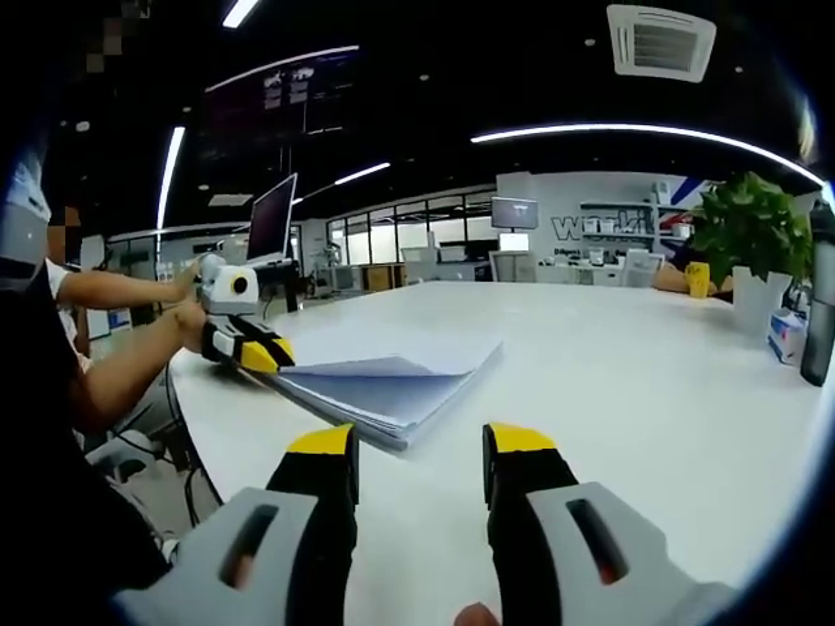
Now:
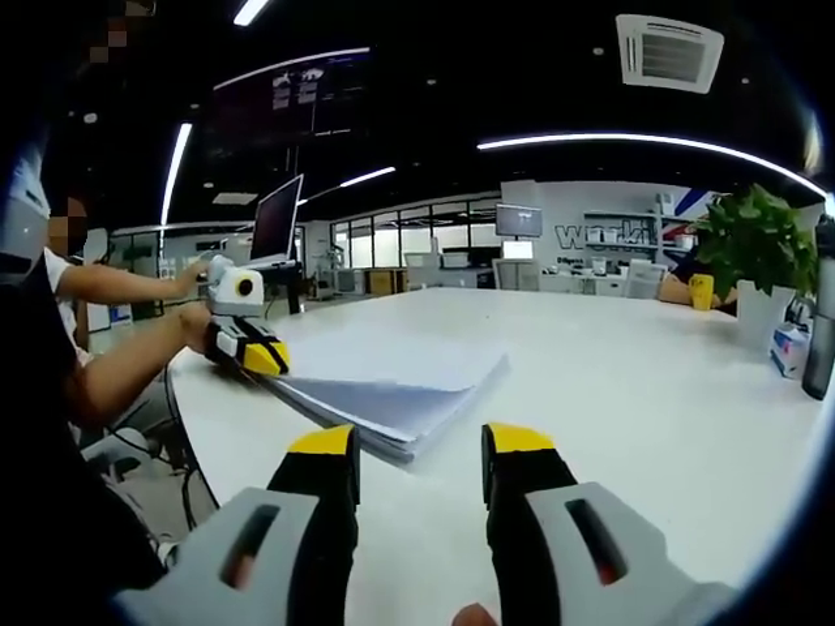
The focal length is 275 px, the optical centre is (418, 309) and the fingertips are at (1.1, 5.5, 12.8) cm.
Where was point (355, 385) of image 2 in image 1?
[352, 377]
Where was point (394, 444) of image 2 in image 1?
[389, 431]
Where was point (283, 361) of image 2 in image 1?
[289, 357]
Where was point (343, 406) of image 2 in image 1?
[341, 397]
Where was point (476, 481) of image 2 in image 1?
[474, 473]
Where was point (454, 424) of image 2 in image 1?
[449, 412]
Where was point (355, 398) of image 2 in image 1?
[352, 390]
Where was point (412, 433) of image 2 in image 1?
[407, 420]
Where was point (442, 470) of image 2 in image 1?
[438, 456]
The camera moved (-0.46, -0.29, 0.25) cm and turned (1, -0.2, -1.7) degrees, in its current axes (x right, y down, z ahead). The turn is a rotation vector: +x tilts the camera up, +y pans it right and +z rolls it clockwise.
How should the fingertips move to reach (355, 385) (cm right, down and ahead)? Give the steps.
Match in image 1: (352, 377)
Lens distortion: small
Without the rotation = (352, 377) rotated by (-1, 0.2, 1.7) degrees = (351, 380)
Shift in y = 380 - 385 = -5 px, too small to triangulate
Depth ≈ 25.9 cm
Right of the camera ≈ -6.3 cm
Down from the camera ≈ 7.6 cm
From the fingertips = (right, down, depth) - fingertips = (-6.3, 7.6, 25.9) - (1.1, 5.5, 12.8) = (-7.4, 2.1, 13.1) cm
Between the fingers? no
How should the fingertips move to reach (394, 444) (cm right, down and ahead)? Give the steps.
Match in image 1: (389, 431)
Lens distortion: small
Without the rotation = (389, 431) rotated by (-1, 0.2, 1.7) degrees = (386, 436)
Shift in x = 386 - 394 = -8 px, too small to triangulate
Depth ≈ 16.9 cm
Right of the camera ≈ -1.6 cm
Down from the camera ≈ 9.1 cm
From the fingertips = (right, down, depth) - fingertips = (-1.6, 9.1, 16.9) - (1.1, 5.5, 12.8) = (-2.7, 3.6, 4.1) cm
Between the fingers? no
